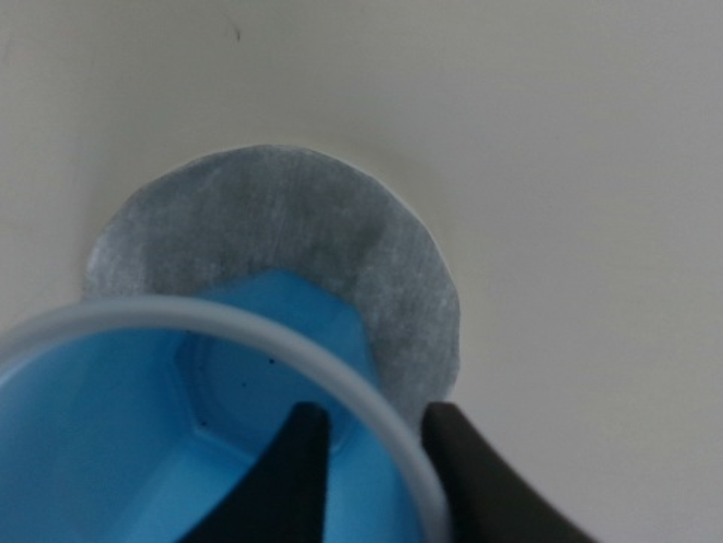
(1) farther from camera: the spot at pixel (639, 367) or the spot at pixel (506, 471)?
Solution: the spot at pixel (639, 367)
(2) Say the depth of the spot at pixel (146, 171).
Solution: 0.147 meters
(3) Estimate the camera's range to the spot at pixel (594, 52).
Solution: 0.136 meters
